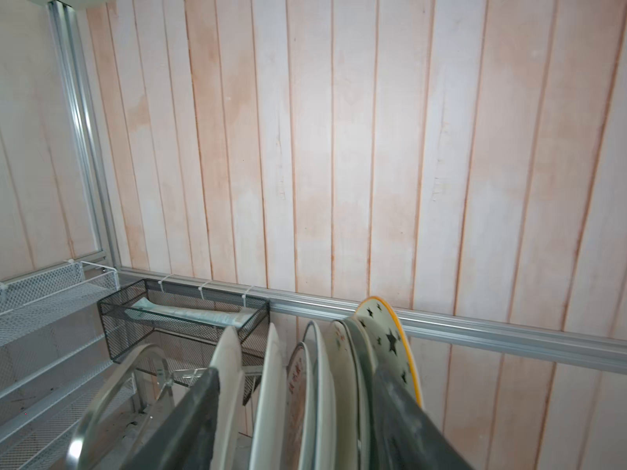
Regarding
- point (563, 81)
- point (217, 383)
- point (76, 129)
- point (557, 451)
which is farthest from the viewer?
point (76, 129)

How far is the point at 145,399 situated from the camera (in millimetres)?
737

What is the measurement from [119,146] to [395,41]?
0.63m

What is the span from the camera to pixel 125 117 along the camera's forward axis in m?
0.58

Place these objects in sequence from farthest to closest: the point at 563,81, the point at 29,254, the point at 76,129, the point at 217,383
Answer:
1. the point at 76,129
2. the point at 29,254
3. the point at 563,81
4. the point at 217,383

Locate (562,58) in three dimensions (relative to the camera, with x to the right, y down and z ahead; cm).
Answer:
(32.1, -21.3, 35.8)

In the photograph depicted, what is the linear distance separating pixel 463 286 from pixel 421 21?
0.39 m

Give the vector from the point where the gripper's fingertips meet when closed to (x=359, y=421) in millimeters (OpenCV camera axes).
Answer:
(41, 89, 117)

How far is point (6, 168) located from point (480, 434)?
1.00m

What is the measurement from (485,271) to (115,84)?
32.91 inches

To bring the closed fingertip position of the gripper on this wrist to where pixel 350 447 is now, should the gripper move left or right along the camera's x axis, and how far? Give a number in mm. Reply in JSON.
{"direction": "right", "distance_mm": 34}

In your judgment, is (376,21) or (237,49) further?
(237,49)

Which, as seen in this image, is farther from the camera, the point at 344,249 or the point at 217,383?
the point at 344,249

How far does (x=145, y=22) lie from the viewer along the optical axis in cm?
52.2

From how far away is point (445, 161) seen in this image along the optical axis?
0.42 m

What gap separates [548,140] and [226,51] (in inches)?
21.34

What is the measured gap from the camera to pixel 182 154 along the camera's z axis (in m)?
0.56

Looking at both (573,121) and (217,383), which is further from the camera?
(573,121)

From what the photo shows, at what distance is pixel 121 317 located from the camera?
0.51 meters

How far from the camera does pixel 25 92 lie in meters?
0.50

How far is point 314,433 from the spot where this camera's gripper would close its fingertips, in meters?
0.15

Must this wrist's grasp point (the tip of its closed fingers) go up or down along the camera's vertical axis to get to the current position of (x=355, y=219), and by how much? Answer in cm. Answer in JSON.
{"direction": "up", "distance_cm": 7.6}

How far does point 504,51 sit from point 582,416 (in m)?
0.52

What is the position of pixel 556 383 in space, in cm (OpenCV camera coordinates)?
(38.1, 21.7, 43.9)

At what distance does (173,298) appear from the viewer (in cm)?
60.3

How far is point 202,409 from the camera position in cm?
7.4

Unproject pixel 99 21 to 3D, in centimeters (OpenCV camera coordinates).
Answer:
(-47.8, -44.6, 55.2)
